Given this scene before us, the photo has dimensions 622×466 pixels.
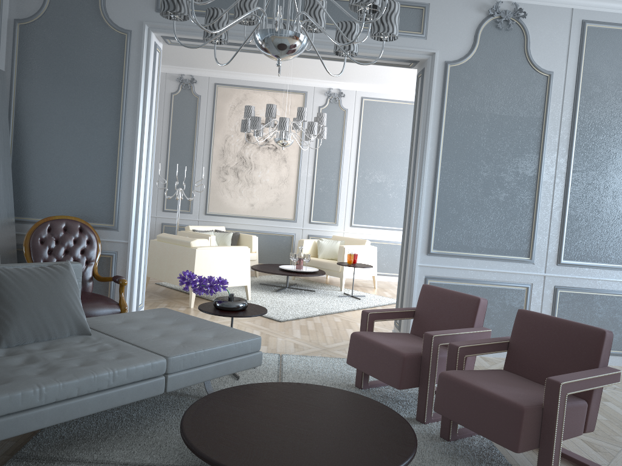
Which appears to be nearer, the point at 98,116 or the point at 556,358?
the point at 556,358

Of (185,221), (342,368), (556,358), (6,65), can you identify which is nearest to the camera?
(556,358)

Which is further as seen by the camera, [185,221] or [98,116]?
[185,221]

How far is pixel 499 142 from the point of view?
13.2ft

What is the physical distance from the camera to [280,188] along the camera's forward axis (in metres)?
7.59

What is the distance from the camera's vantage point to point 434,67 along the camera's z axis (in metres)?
3.97

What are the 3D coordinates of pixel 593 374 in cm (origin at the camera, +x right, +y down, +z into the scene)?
(116, 62, 220)

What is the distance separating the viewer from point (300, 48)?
2215 mm

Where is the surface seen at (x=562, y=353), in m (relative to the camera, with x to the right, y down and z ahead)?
(1.14, 0.59, 2.44)

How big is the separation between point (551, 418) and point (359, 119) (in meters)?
5.95

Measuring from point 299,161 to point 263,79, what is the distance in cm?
124

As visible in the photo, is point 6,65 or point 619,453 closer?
point 619,453

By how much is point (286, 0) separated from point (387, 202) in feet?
13.8

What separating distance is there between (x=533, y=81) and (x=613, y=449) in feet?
8.48

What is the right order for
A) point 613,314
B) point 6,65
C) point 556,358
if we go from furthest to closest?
point 613,314 > point 6,65 > point 556,358

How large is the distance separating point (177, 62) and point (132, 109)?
355cm

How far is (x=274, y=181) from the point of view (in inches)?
299

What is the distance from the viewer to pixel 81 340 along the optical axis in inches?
95.0

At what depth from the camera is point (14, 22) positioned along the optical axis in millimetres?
3813

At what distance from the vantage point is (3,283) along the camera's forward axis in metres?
2.27

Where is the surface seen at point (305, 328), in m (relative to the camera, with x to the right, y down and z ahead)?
(-0.04, 0.88, 4.52)

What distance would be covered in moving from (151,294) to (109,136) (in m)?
2.03

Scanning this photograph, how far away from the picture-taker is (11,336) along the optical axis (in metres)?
2.22
